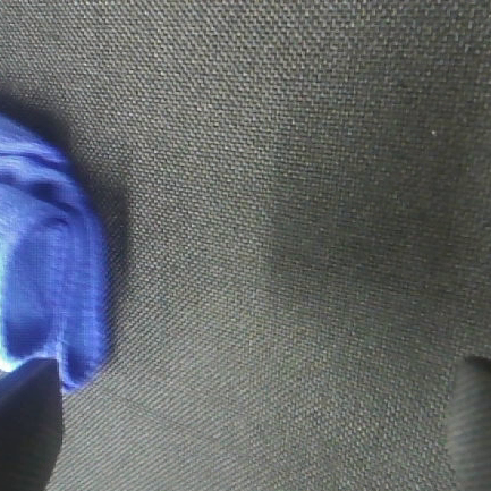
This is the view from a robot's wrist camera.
Say the move that gets the fingers lined up with the towel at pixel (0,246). 76 millimetres left; 13 millimetres up.
How much reach is still needed along the approach axis to get level with the towel? 61 millimetres.
